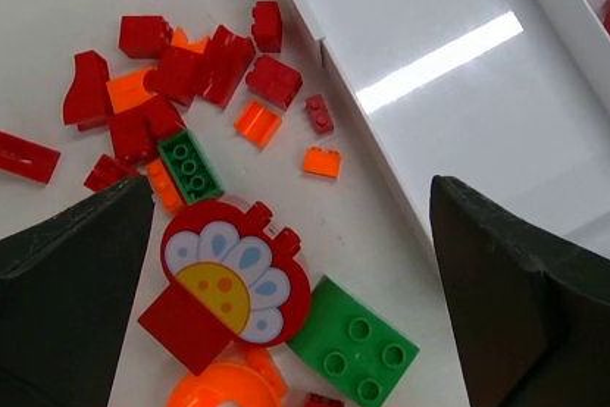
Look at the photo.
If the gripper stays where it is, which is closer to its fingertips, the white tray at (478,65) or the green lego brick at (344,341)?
The green lego brick.
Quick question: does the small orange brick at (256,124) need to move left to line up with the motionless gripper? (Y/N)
N.
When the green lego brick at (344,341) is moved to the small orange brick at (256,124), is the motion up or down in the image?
Up.
